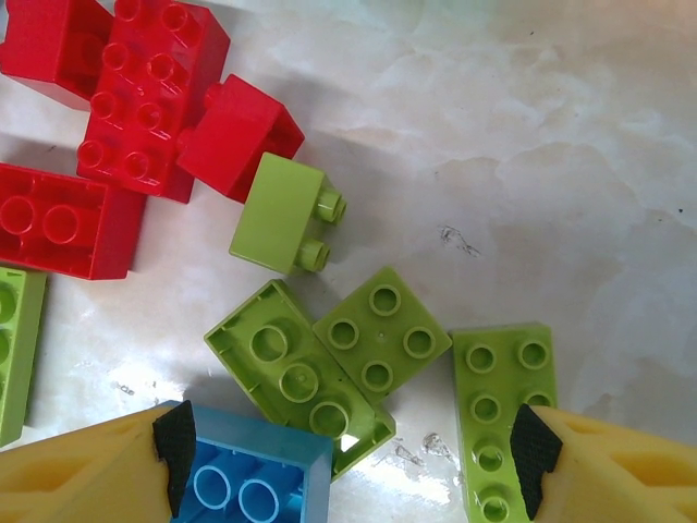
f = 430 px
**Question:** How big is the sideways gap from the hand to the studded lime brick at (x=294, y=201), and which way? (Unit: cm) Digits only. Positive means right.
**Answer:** -1.6

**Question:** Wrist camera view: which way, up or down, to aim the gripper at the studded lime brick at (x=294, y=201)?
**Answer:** up

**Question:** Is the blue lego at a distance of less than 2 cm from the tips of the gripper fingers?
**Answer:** No.

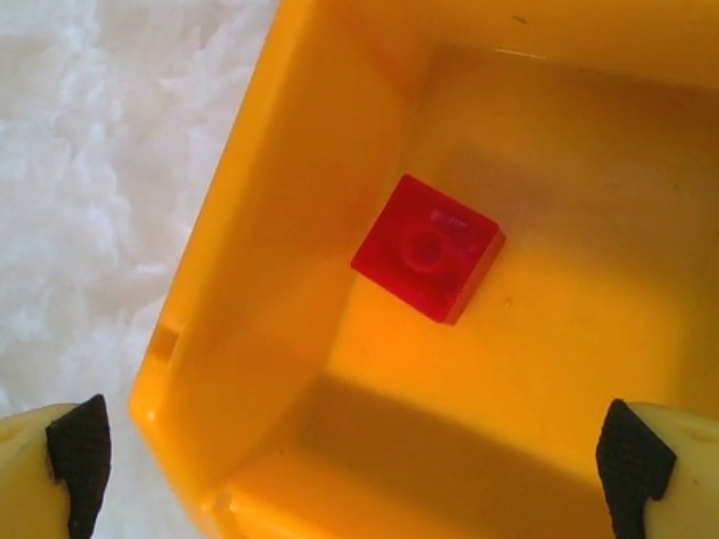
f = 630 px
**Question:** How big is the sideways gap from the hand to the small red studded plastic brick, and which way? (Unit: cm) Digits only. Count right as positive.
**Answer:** +2.4

